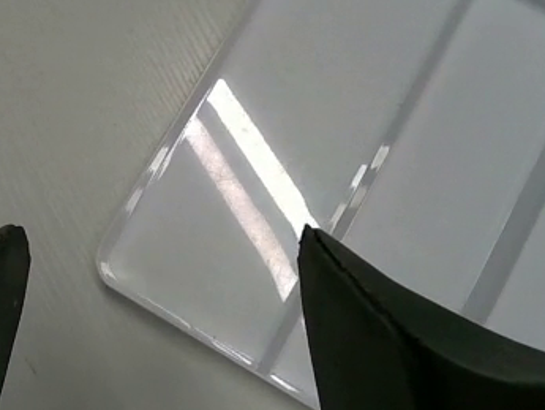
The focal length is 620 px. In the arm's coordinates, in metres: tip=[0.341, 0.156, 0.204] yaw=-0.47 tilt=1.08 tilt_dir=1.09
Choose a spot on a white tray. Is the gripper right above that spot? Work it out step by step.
White tray: pixel (425, 92)
Where the gripper would land: (174, 273)
Gap right in the image ~ 0.141 m
Gap up in the image ~ 0.101 m
Image right, in the arm's axes = (cos(yaw), sin(yaw)) = (cos(-0.47), sin(-0.47)) = (0.892, -0.453)
Image up, in the arm's axes = (-sin(yaw), cos(yaw)) = (0.453, 0.892)
Move = gap right * image right + gap up * image up = 0.141 * (0.892, -0.453) + 0.101 * (0.453, 0.892) = (0.172, 0.026) m
New position = tip + move = (0.341, 0.156) + (0.172, 0.026) = (0.513, 0.182) m
Length of the move = sqrt(0.172**2 + 0.026**2) = 0.174 m
Lined up (within 0.02 m)? 0.174 >= 0.02, so no
